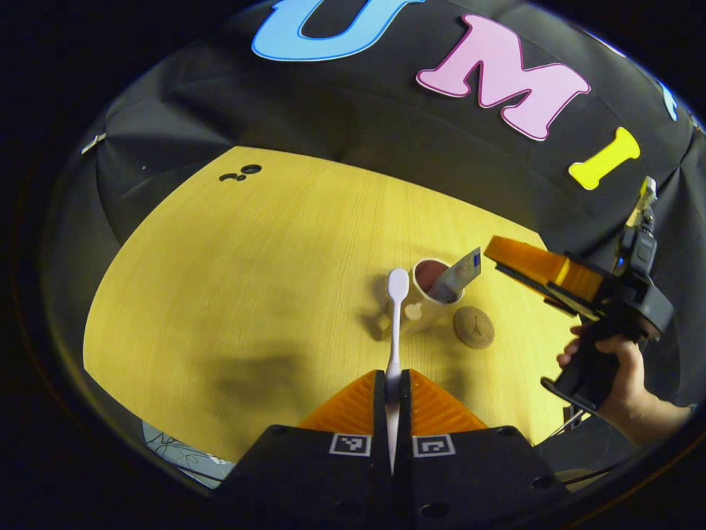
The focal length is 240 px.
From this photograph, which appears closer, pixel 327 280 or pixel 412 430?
pixel 412 430

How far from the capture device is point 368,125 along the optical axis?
473 millimetres

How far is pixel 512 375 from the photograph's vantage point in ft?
1.006

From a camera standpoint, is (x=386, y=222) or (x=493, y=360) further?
(x=386, y=222)

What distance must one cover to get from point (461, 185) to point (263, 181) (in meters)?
0.524

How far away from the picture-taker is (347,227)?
45.5cm

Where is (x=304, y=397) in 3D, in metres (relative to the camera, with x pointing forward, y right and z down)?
(0.245, -0.067, 0.183)

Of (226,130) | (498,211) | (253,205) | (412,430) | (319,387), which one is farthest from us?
(498,211)

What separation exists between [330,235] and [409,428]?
38.8cm

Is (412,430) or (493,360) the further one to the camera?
(493,360)

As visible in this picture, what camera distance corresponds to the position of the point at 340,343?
30.4 centimetres

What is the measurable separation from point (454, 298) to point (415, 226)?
0.892 ft

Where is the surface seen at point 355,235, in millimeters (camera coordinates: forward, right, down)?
(445, 4, -64)

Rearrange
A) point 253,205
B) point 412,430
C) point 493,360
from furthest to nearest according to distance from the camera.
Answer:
point 253,205, point 493,360, point 412,430

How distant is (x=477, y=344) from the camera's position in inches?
13.38

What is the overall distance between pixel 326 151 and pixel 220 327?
1.755 ft

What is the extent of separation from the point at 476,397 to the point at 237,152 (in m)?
0.853

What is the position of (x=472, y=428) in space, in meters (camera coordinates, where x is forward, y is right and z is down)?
(0.063, 0.044, 0.075)

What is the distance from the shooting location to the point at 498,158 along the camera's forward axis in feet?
1.517

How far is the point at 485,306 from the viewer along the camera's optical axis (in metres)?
0.399

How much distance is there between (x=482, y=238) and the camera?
546mm

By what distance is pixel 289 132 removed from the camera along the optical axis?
52.1 centimetres

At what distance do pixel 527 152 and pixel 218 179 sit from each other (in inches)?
30.41
